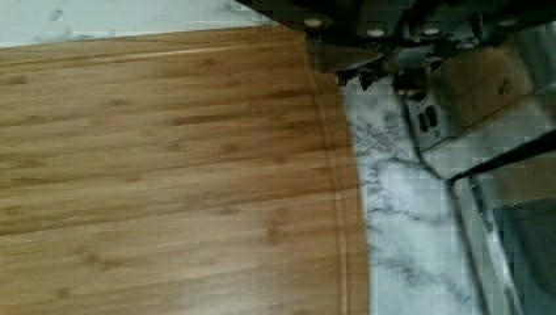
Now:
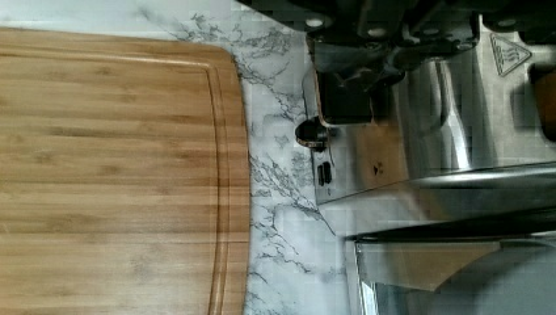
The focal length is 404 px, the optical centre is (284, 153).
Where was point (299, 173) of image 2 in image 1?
[393, 130]
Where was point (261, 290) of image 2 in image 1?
[378, 241]
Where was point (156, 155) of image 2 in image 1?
[266, 130]
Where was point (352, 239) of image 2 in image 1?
[463, 176]
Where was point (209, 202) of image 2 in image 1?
[320, 165]
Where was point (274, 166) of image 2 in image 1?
[368, 126]
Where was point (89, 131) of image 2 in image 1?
[205, 117]
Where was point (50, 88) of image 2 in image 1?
[165, 85]
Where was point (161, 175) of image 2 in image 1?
[274, 147]
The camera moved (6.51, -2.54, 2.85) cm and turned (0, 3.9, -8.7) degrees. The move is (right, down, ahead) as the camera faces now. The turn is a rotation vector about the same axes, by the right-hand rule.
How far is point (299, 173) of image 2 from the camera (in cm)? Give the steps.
Match in image 1: (393, 130)
Lens distortion: small
Corrected for the turn = (393, 130) rotated by (0, -3.9, 8.7) degrees = (366, 145)
Disparity in x = 366 − 299 = 67 px
Pixels from centre = 366 − 284 = 82 px
Depth = (focal length × move right − pixels from centre × move ahead) / disparity = (404 × 6.51 − 82 × 2.85) / 67 = (2630.04 − 233.7) / 67 = 2396.34 / 67 = 35.8 cm
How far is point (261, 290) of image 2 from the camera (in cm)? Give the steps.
Match in image 1: (378, 241)
Lens distortion: small
Corrected for the turn = (378, 241) rotated by (0, -3.9, 8.7) degrees = (335, 251)
Disparity in x = 335 − 261 = 74 px
Pixels from centre = 335 − 284 = 51 px
Depth = (focal length × move right − pixels from centre × move ahead) / disparity = (404 × 6.51 − 51 × 2.85) / 74 = (2630.04 − 145.35) / 74 = 2484.69 / 74 = 33.6 cm
